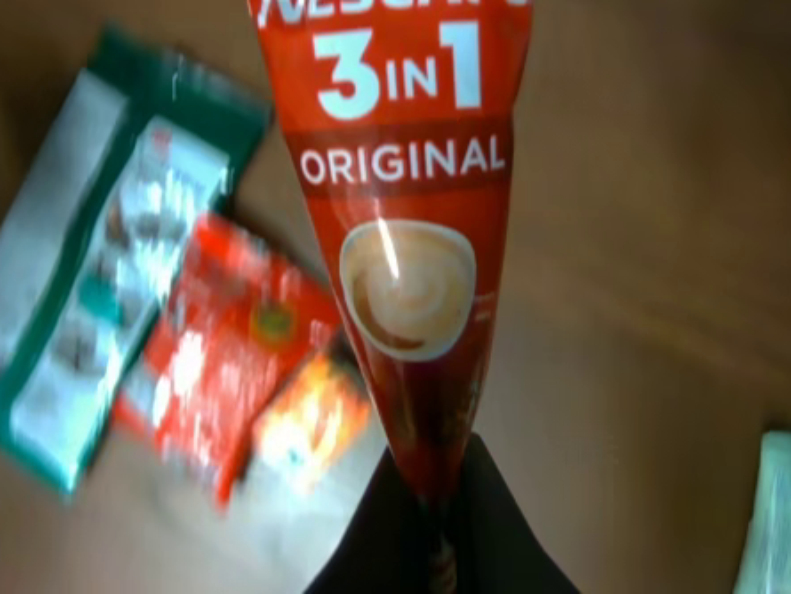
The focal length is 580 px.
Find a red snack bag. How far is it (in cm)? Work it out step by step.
Location: (247, 319)
Edge pixels: (156, 449), (280, 256)
Size in pixels = √((280 - 156)² + (449 - 256)²) = 229 px
True size ≈ 15.1 cm
Distance from the camera = focal length · true size / size in pixels = 580 · 15.1 / 229 = 38.2 cm
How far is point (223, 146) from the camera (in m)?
0.373
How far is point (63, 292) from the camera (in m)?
0.393
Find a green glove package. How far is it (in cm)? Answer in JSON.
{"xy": [157, 130], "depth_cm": 37.5}
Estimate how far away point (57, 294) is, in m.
0.394
